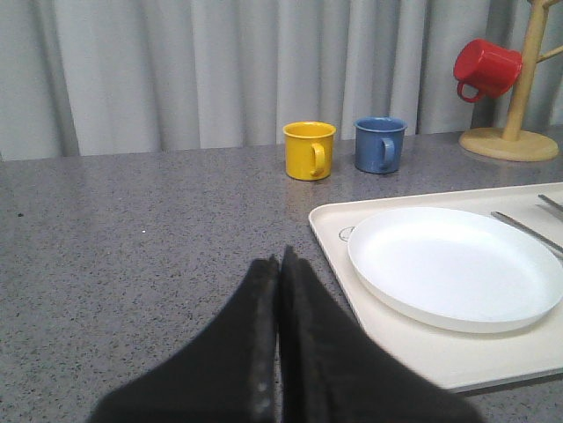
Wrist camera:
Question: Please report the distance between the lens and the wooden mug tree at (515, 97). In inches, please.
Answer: The wooden mug tree at (515, 97) sits about 28.1 inches away.

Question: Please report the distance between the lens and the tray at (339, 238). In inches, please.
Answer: The tray at (339, 238) sits about 18.7 inches away.

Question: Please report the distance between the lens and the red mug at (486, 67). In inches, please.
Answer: The red mug at (486, 67) sits about 25.8 inches away.

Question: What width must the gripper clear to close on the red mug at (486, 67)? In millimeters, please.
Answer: Just about 97 millimeters.

